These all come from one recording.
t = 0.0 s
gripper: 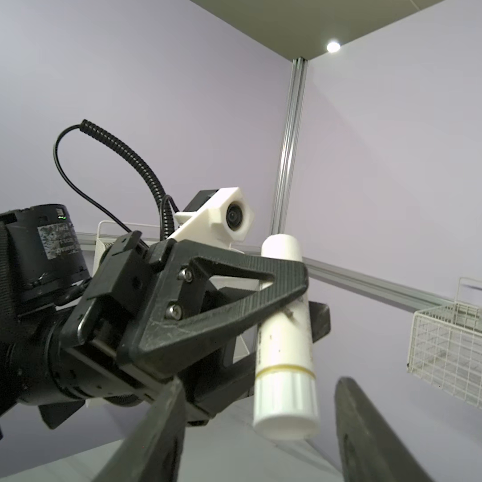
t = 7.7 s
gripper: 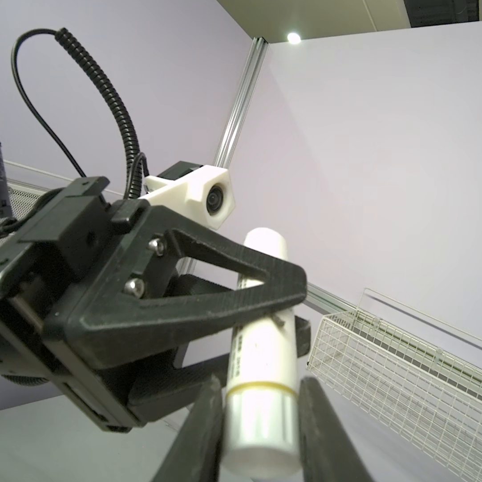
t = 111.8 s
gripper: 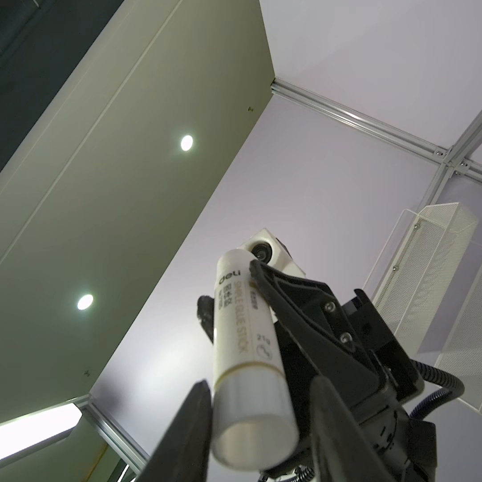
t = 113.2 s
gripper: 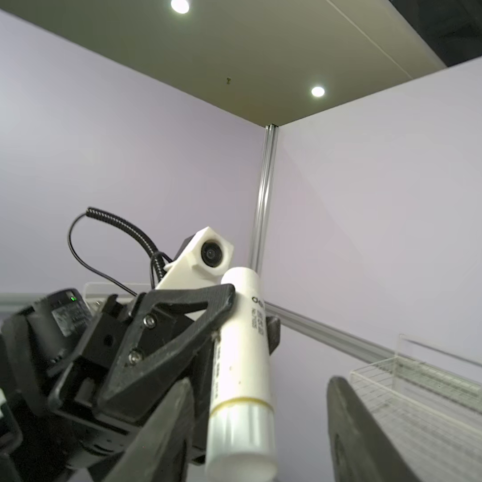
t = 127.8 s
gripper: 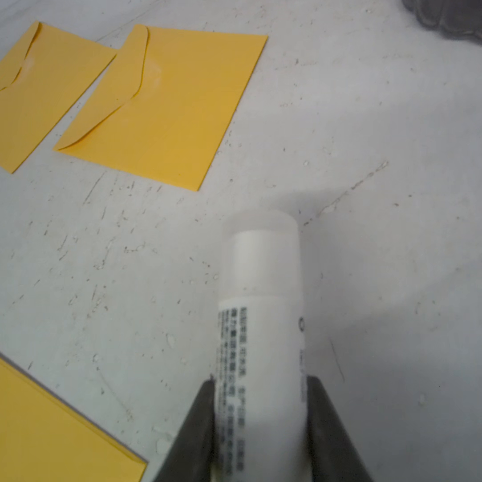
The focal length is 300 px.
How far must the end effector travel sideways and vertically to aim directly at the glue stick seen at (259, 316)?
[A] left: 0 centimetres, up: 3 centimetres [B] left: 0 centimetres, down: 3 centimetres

A

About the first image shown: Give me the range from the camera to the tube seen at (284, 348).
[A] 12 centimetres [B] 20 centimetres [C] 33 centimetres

A

